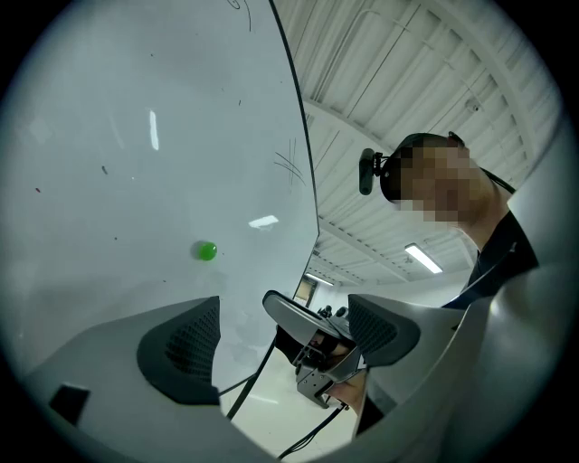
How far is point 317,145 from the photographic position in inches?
62.70

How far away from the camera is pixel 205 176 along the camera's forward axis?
0.166 metres

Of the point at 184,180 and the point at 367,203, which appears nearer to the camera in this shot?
the point at 184,180

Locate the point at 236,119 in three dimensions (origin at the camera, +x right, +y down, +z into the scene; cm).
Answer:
(-8.2, -17.7, 17.2)

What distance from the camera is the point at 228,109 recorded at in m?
0.154

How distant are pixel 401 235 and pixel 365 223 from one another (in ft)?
2.389

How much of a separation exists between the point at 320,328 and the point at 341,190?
2192 millimetres

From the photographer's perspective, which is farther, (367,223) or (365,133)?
(367,223)

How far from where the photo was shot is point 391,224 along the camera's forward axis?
6.678 ft

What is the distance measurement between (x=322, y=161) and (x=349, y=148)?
0.426 metres

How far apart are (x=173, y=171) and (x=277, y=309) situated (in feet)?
0.677

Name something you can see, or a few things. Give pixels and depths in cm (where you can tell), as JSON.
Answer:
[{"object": "whiteboard", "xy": [108, 137]}, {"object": "green magnet", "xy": [208, 251], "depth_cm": 19.4}]

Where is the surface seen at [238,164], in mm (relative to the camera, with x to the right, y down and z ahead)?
(-83, -113, 206)

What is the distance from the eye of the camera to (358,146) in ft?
4.441

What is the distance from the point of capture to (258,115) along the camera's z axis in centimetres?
20.3

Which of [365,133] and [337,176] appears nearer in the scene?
[365,133]

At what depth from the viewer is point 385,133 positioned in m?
1.092

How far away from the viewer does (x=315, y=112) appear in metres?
1.235
